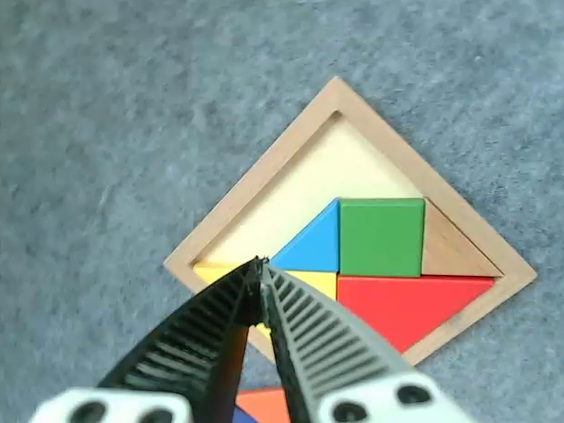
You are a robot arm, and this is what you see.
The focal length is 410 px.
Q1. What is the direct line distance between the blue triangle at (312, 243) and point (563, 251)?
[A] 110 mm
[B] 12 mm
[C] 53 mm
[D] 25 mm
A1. A

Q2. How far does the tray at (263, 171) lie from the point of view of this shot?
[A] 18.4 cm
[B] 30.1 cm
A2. A

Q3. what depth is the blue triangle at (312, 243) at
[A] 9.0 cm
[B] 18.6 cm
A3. B

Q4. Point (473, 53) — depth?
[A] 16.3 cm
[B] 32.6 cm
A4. A

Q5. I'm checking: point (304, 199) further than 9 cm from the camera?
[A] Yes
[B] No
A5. A

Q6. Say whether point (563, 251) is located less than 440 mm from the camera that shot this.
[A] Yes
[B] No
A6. A

